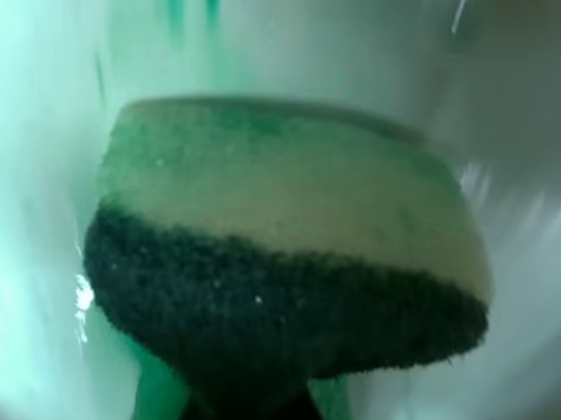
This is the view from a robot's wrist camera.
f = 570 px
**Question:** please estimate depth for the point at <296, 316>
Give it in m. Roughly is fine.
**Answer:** 0.08 m.

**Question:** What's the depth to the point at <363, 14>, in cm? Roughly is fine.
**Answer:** 8 cm.

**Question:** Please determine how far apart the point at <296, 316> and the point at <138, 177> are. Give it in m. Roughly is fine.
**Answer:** 0.03 m.

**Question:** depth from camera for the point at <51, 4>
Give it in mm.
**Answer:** 71 mm.

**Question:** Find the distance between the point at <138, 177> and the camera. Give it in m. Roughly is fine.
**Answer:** 0.08 m.

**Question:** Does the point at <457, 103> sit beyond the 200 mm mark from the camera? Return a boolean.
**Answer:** False

